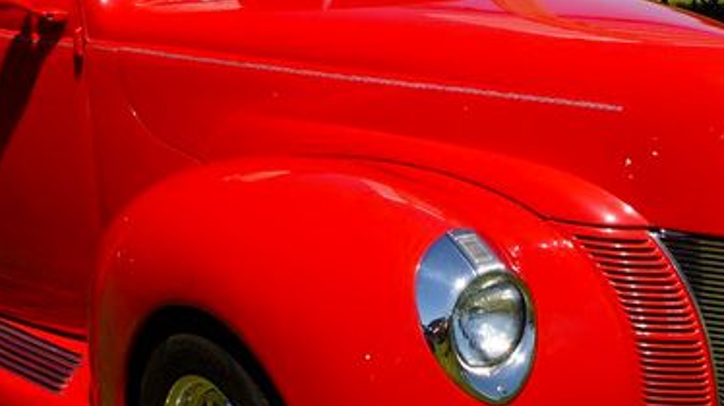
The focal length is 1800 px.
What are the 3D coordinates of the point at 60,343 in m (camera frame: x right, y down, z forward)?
(-0.79, 0.37, 4.72)

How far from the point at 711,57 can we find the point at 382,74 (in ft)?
2.34

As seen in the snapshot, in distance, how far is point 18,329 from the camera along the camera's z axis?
486 centimetres

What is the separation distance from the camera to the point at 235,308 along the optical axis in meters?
3.58

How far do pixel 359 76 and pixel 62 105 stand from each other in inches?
37.5

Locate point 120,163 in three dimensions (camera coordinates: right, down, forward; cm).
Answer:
(-59, -10, 438)

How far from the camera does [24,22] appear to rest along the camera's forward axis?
15.1 ft

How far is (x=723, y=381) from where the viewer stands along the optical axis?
3674 millimetres

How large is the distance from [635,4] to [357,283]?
1.16 m

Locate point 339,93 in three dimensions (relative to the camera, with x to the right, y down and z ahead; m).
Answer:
(-0.05, -0.24, 3.95)

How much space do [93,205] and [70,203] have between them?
4.2 inches

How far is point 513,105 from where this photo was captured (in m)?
3.71

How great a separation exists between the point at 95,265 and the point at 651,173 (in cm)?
145

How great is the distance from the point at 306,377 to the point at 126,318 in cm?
60

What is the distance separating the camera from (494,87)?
374cm

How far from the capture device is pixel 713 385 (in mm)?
3654

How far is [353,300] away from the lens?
342 centimetres

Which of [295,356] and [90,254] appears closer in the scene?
[295,356]

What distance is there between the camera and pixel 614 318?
354cm

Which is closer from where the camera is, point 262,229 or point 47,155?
point 262,229
